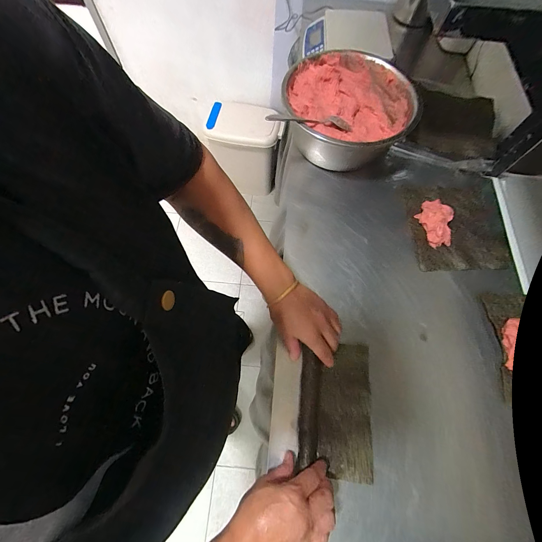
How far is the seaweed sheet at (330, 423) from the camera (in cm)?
43.1
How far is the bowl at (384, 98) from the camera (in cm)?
60.7
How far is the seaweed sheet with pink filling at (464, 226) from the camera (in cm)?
56.6
